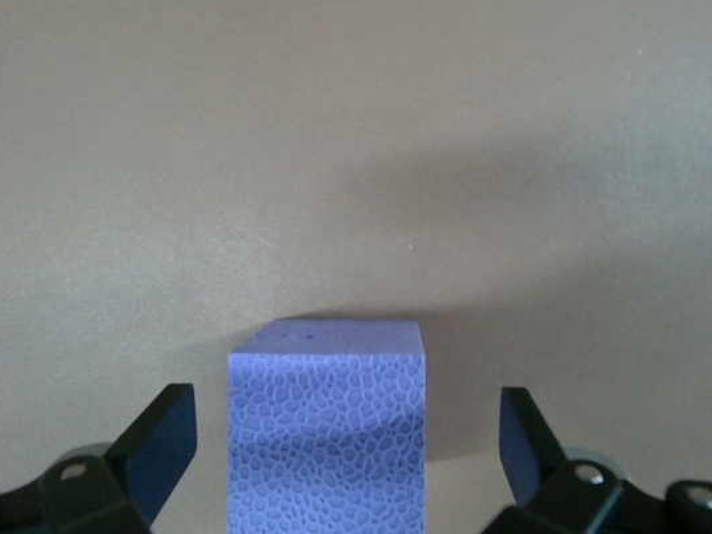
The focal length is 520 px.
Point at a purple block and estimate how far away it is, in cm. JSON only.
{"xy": [326, 393], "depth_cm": 15.3}
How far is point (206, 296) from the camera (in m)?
0.214
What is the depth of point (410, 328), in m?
0.197
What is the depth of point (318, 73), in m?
0.215
